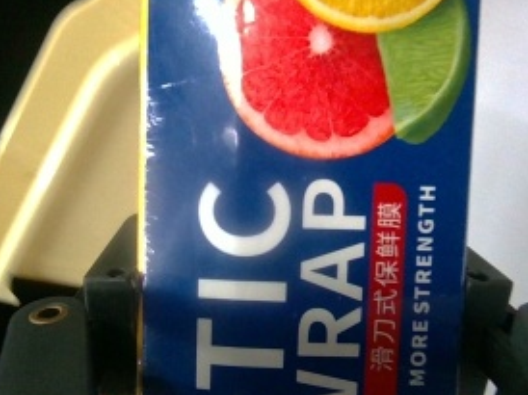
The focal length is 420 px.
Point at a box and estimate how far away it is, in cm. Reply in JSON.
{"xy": [307, 118], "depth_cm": 6.9}
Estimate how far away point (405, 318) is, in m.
0.070
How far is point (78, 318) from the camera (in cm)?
7.0
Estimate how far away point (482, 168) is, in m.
0.204
